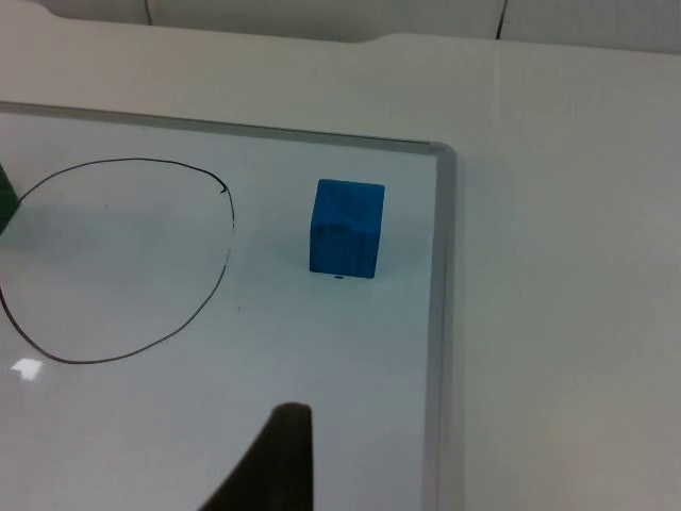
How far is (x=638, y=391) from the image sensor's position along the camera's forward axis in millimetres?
426

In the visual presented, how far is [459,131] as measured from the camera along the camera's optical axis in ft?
1.973

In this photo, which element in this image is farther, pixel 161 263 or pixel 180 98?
pixel 180 98

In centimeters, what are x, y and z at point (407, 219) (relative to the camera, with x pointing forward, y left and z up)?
(52.2, -5.5, 4.4)

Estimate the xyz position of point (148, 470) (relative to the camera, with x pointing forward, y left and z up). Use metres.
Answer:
(0.383, 0.112, -0.115)

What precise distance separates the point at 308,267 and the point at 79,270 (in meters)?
0.168

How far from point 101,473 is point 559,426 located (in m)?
0.278

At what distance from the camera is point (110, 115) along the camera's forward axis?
1.978 ft

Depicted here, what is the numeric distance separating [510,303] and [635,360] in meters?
0.089

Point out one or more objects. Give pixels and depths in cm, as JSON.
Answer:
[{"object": "blue cube", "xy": [347, 227], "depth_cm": 44.4}]

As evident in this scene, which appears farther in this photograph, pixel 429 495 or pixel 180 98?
pixel 180 98

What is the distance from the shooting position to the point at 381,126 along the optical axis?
23.82 inches

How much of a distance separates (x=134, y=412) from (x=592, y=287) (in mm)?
332

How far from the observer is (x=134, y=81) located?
0.643 meters

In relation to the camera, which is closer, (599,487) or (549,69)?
(599,487)

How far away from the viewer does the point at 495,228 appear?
20.50 inches

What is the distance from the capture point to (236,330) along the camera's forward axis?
1.469 ft

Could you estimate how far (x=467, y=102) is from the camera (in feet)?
2.072
